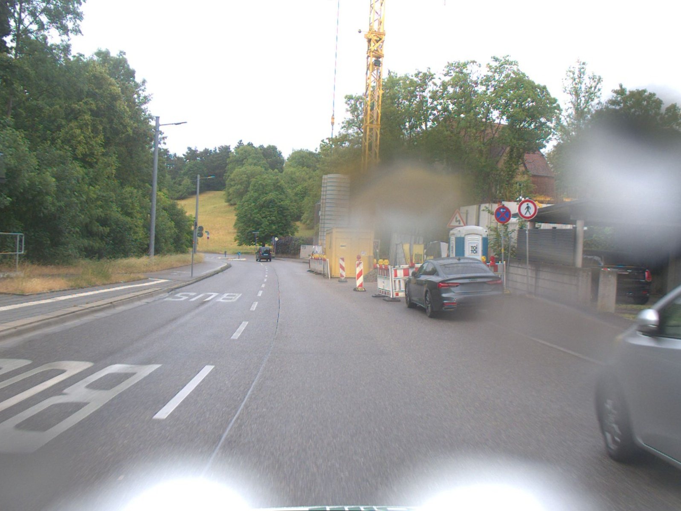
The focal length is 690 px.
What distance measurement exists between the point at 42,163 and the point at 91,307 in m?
16.0

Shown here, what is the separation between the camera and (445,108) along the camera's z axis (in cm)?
6028

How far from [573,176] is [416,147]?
18.0 metres

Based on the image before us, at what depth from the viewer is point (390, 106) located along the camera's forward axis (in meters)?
53.3

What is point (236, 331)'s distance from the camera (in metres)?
13.0

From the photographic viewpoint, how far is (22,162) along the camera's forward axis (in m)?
25.1

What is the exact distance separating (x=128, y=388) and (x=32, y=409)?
1199 millimetres

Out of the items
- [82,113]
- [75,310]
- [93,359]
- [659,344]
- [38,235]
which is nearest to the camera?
[659,344]

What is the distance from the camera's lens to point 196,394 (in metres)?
7.33

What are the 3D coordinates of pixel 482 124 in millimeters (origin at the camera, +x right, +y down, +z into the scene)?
(12809, -11294, 62232)

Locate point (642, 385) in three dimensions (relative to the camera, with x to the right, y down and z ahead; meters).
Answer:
(2.15, 0.88, 4.93)

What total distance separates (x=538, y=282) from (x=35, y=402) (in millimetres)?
17252

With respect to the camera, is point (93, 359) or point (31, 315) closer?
point (93, 359)

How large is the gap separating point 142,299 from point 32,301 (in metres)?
5.26

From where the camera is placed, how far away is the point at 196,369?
28.8 ft

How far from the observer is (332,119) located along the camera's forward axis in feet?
163

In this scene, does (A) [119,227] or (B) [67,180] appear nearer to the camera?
(B) [67,180]

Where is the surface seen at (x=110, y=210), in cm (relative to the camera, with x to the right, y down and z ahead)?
(-1246, -233, 3696)

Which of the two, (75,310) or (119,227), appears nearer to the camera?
(75,310)

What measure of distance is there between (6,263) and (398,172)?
38239 mm

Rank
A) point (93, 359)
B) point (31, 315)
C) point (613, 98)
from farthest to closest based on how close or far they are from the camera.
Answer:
point (613, 98) > point (31, 315) > point (93, 359)

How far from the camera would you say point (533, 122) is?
60.3m

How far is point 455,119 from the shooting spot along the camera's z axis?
57.7 metres
